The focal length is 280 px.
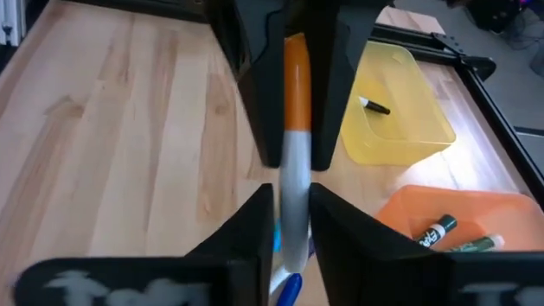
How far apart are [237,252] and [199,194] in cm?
25.1

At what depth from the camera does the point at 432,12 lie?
2825mm

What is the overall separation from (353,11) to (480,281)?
87 millimetres

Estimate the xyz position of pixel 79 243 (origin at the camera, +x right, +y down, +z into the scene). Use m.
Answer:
(-0.172, 0.080, 0.246)

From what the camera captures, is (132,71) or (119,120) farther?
(132,71)

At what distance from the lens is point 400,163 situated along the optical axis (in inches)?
15.12

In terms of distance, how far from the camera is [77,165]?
0.282 m

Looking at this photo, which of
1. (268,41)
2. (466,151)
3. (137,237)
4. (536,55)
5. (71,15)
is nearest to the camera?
(268,41)

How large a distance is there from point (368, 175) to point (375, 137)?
0.064 metres

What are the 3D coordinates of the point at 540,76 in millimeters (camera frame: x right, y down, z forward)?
(2514, -717, 2640)

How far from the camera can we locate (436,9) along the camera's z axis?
2.886 meters

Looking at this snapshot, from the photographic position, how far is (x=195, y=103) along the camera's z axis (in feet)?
1.189

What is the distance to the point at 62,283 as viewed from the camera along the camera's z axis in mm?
35

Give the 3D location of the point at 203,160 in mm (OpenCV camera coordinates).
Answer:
(-78, 8, 322)

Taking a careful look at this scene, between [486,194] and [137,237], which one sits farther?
[486,194]

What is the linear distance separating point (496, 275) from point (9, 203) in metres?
0.342

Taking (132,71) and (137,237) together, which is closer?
(137,237)

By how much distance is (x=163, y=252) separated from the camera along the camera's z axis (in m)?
0.260

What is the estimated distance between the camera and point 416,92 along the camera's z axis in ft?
1.375

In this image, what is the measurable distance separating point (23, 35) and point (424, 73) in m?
0.635

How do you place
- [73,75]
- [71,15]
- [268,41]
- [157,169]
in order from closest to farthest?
1. [268,41]
2. [157,169]
3. [73,75]
4. [71,15]

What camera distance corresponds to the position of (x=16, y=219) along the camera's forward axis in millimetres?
244

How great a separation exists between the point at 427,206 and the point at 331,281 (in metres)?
0.292
